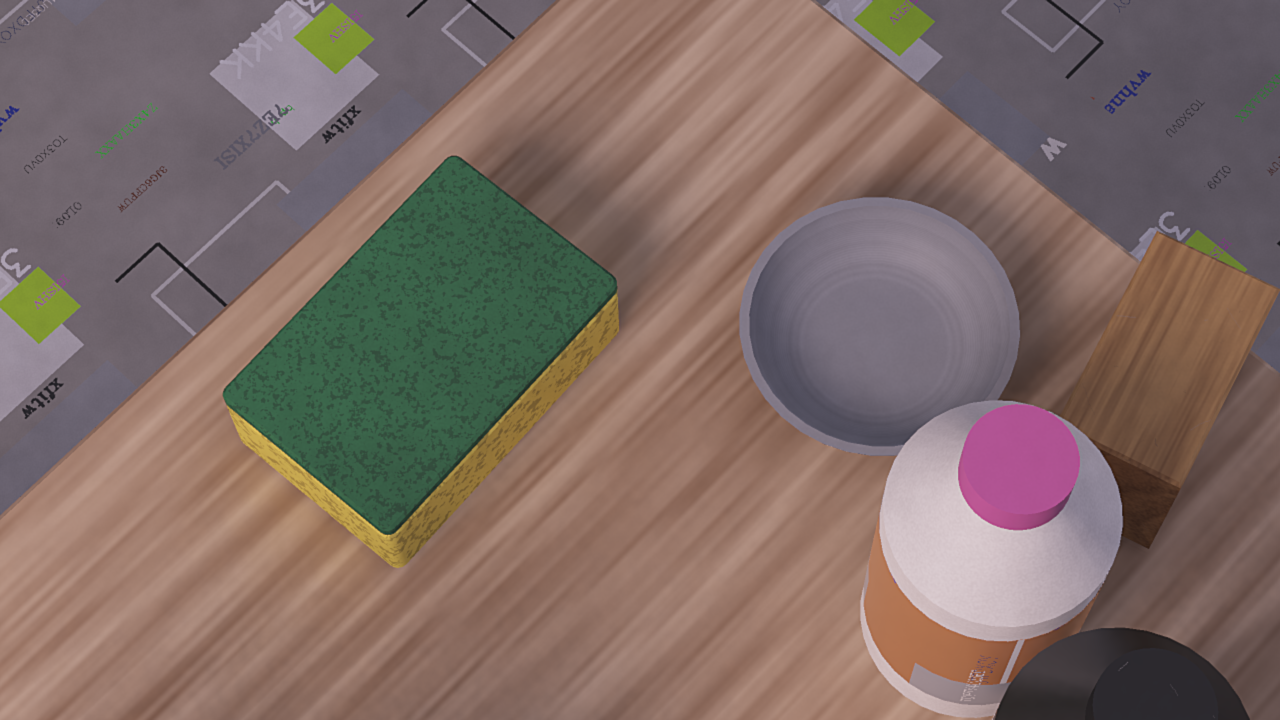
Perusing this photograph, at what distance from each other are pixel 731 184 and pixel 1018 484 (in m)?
0.216

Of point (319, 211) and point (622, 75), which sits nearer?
point (622, 75)

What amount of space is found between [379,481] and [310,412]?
0.031 m

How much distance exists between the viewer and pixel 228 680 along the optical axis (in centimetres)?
81.9

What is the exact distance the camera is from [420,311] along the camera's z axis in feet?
2.695

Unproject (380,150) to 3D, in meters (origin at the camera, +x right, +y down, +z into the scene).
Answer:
(-0.167, -0.135, 1.753)

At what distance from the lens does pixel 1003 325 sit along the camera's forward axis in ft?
2.761

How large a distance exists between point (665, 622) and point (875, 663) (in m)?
0.064

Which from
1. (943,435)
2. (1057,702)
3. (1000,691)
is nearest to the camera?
(1057,702)

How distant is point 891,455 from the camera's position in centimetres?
82.2

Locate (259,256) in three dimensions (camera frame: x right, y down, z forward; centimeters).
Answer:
(-24.1, -6.6, 172.6)

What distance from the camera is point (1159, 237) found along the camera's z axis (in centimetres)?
80.7

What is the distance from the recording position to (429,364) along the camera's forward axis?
0.815m

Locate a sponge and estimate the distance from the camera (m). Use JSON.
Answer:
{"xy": [424, 359], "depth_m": 0.816}

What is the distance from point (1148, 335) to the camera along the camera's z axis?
0.795m

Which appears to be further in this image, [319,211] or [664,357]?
[319,211]

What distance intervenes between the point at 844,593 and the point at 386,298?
165 millimetres

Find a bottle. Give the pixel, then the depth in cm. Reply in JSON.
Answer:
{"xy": [985, 552], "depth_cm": 71.2}

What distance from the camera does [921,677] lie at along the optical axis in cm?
78.9
